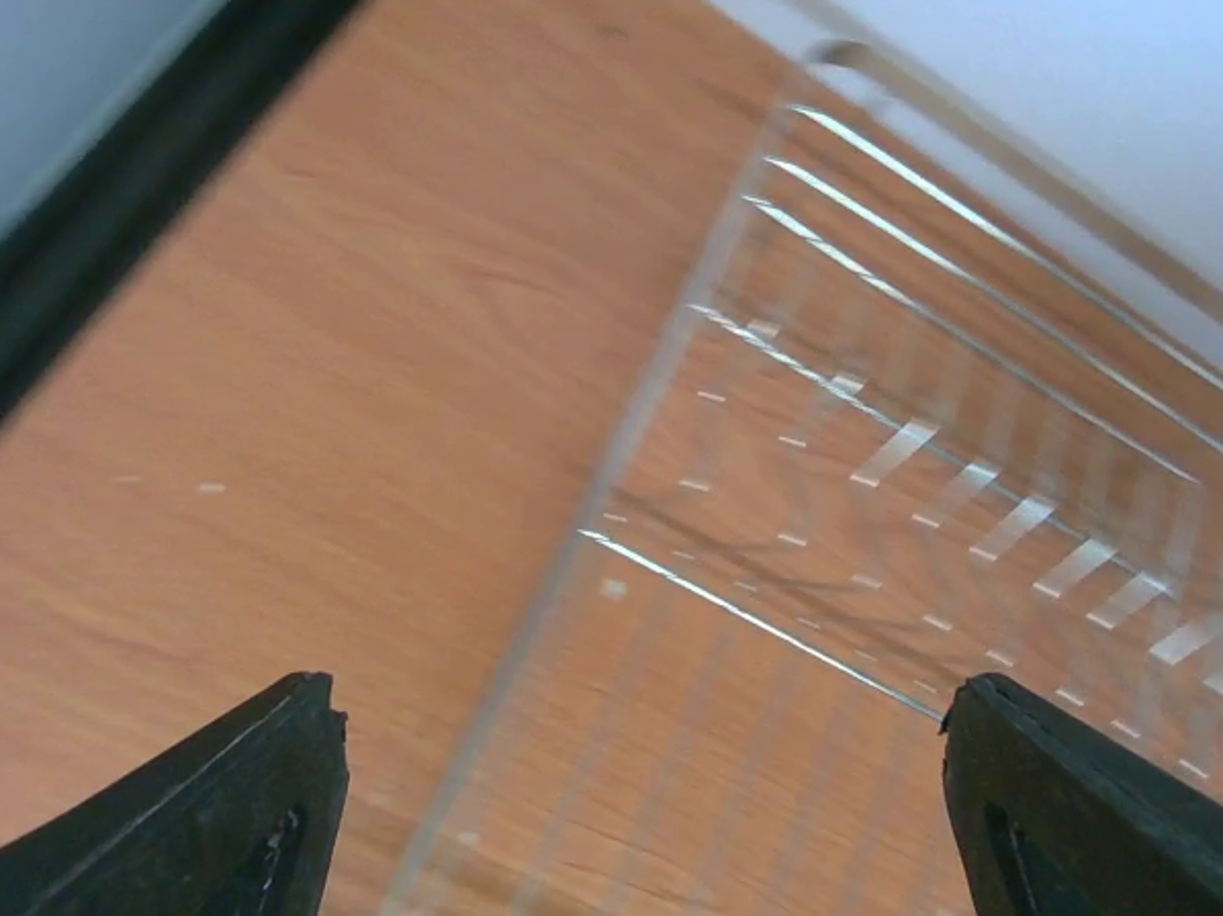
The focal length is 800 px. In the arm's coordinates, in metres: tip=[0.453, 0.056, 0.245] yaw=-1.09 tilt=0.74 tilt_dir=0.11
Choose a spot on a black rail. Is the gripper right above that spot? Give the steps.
Black rail: at (131, 248)
Going straight down, the gripper lands at: (460, 666)
Error right in the image ≈ -0.136 m
Error up in the image ≈ 0.159 m
Image right, in the arm's axes = (cos(yaw), sin(yaw)) = (cos(-1.09), sin(-1.09)) = (0.462, -0.887)
Image up, in the arm's axes = (-sin(yaw), cos(yaw)) = (0.887, 0.462)
Move = error right * image right + error up * image up = -0.136 * (0.462, -0.887) + 0.159 * (0.887, 0.462) = (0.078, 0.194) m
New position = tip + move = (0.453, 0.056) + (0.078, 0.194) = (0.531, 0.250) m
Length of the move = sqrt(0.078^2 + 0.194^2) = 0.209 m
Lined up (within 0.02 m)? 0.209 >= 0.02, so no
